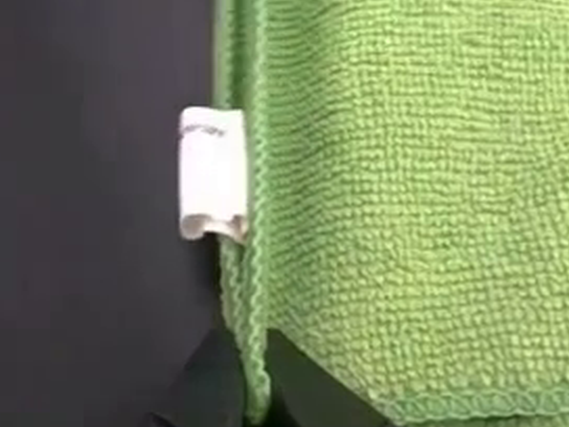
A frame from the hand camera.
Operator: Please report the distance between the lens and point [143, 166]. Reply in plain English.
Robot: 12.7 centimetres from the camera.
Operator: Roughly how far is point [411, 350] from point [143, 166] in the actual scene? Reply in plain English.
Robot: Estimated: 5.8 centimetres.
Operator: Distance from camera to point [411, 350]: does it exceed 5 centimetres?
Robot: yes
Operator: need distance point [339, 367] to point [505, 256]
Reply in plain English.
Robot: Estimated: 3.5 centimetres.
Operator: Say how far point [446, 327] is from point [80, 400]. Reply in plain English.
Robot: 6.4 centimetres or so.
Operator: In this picture, how far from the camera is point [505, 256]? Reply in plain English.
Robot: It's about 12.3 centimetres away.
Operator: Depth of point [339, 367] from the viewer? Reply in plain English.
Robot: 11.3 centimetres from the camera.
